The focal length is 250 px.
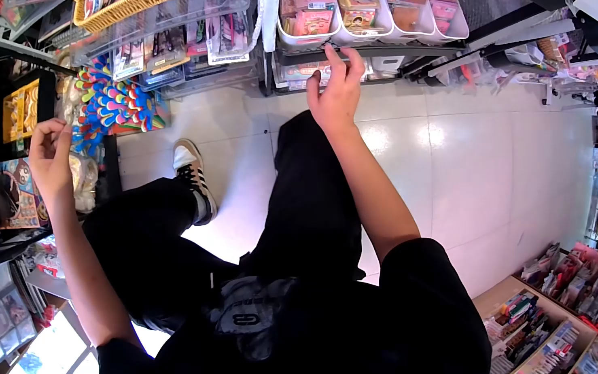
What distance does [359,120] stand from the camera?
872mm

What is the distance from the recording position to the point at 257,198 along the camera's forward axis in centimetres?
82.7

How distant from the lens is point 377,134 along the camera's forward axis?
874 mm

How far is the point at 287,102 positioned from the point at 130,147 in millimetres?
594

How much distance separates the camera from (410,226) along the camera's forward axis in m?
0.405

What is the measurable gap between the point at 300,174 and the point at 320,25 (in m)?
0.292

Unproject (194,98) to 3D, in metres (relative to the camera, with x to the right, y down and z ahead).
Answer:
(-0.349, -0.291, 0.744)

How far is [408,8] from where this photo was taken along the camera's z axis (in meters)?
0.343

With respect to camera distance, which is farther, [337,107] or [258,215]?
[258,215]

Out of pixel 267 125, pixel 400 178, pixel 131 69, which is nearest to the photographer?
pixel 131 69

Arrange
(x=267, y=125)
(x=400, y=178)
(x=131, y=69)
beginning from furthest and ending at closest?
(x=400, y=178), (x=267, y=125), (x=131, y=69)

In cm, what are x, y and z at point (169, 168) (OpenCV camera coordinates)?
(-44.9, -5.8, 77.8)

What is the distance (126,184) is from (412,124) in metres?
1.111

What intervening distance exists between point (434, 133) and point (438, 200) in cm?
28.2

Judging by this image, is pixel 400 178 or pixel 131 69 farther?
pixel 400 178

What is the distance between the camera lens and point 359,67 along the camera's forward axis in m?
0.338

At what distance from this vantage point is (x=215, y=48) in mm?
345

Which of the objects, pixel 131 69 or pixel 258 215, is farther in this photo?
pixel 258 215

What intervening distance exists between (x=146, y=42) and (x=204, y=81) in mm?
388

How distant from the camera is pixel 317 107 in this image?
0.404 meters

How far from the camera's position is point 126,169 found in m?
0.761

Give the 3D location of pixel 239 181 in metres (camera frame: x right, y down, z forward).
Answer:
(-0.197, -0.016, 0.814)

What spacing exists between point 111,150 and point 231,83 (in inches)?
18.82
